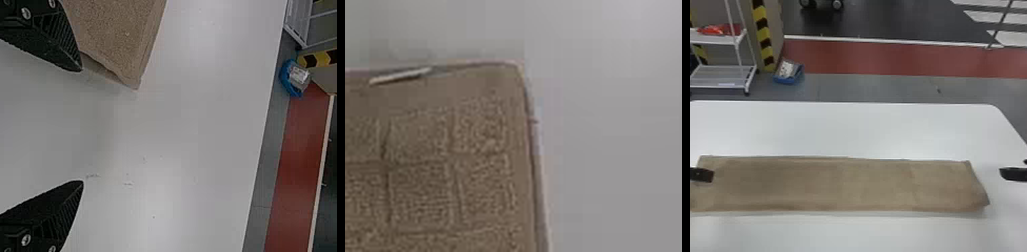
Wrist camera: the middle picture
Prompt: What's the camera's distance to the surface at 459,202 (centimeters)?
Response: ~24.5cm

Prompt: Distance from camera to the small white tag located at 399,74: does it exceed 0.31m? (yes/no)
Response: no

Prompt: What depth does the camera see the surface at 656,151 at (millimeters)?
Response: ~285mm

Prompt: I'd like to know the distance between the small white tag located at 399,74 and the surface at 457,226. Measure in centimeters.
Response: ~7.5cm

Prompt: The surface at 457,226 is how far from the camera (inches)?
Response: ~9.6in

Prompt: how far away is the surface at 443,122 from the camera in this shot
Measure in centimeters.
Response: ~24.5cm

